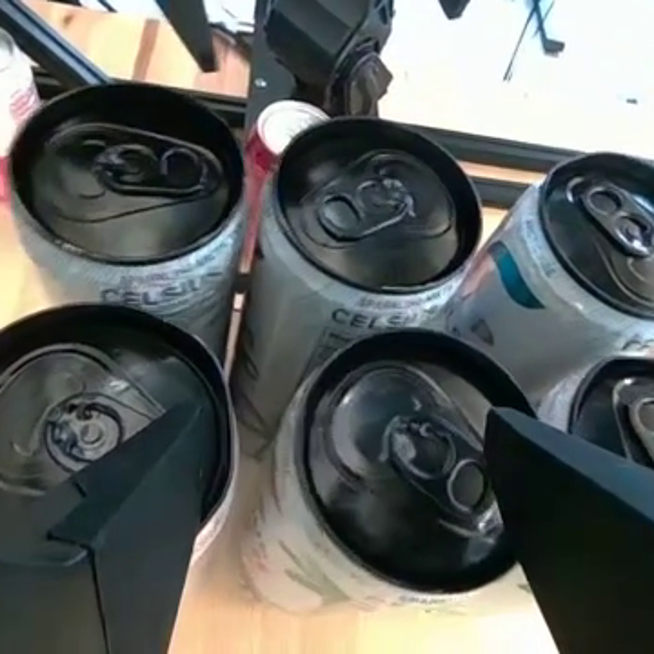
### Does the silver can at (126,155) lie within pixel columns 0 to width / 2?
yes

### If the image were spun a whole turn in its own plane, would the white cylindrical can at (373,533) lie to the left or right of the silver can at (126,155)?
right

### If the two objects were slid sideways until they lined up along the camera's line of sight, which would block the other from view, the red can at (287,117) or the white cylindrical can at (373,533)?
the white cylindrical can

